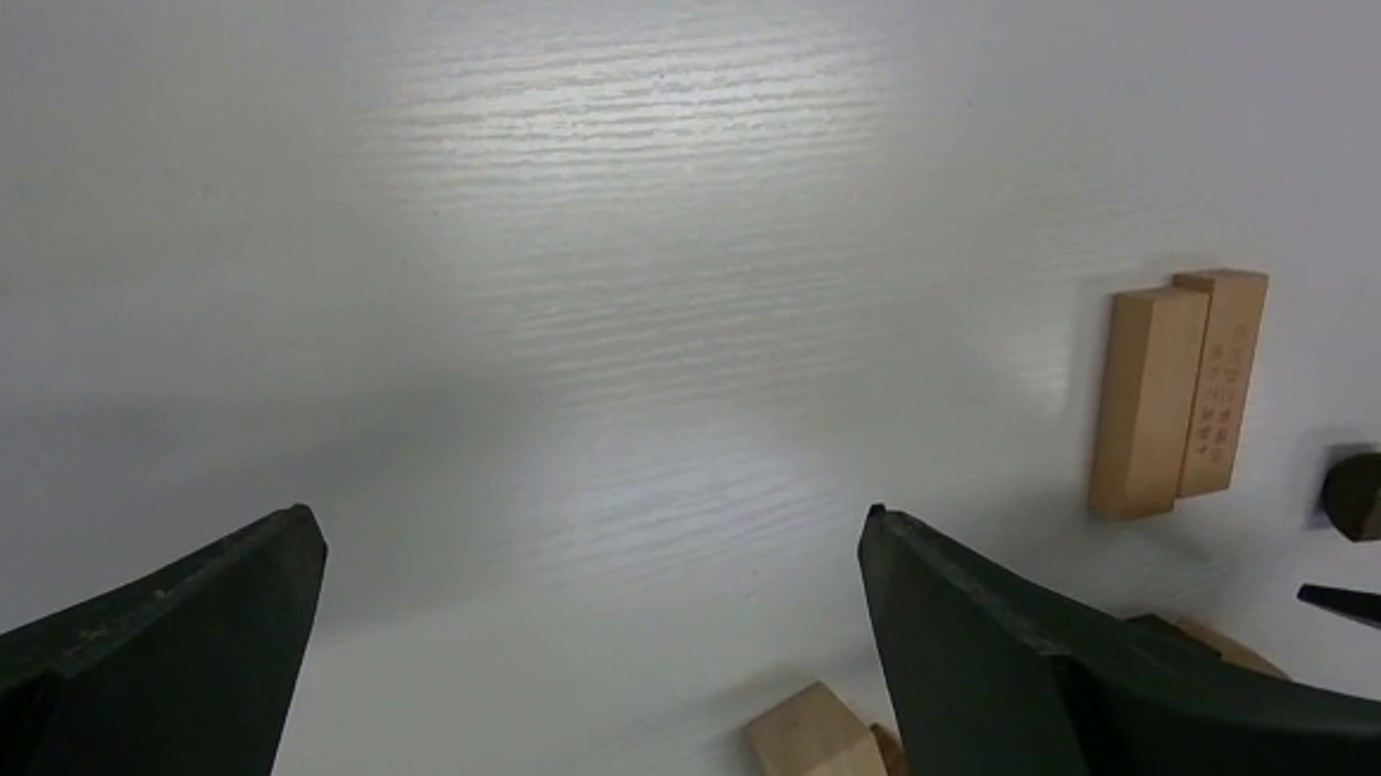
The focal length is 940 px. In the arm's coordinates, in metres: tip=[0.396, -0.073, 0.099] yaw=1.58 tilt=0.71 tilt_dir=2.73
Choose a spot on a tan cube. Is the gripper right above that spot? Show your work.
Tan cube: pixel (822, 762)
Spot straight below the gripper: (478, 407)
Error right in the image ≈ 0.092 m
Error up in the image ≈ -0.110 m
Image right, in the arm's axes = (cos(yaw), sin(yaw)) = (cos(1.58), sin(1.58)) = (-0.009, 1.000)
Image up, in the arm's axes = (-sin(yaw), cos(yaw)) = (-1.000, -0.009)
Move = error right × image right + error up × image up = 0.092 × (-0.009, 1.000) + (-0.110) × (-1.000, -0.009) = (0.109, 0.093) m
Target = tip + move = (0.396, -0.073) + (0.109, 0.093) = (0.505, 0.020) m
Length of the move = √(0.109² + 0.093²) = 0.143 m
Lined up (within 0.02 m)? 0.143 ≥ 0.02, so no
